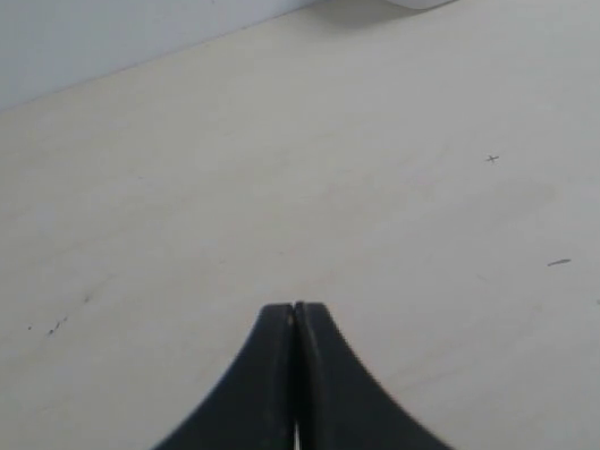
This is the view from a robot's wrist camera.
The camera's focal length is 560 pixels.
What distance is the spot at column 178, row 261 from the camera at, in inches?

Roughly 15.0 in.

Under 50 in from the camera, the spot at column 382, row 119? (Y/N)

Y.

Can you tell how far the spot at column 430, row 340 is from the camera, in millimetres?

Roughly 302 mm.

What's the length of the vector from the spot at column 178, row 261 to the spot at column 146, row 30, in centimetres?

Roughly 36.7 cm.

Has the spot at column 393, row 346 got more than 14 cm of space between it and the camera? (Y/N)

Y.

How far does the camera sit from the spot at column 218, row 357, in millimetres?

Roughly 316 mm.

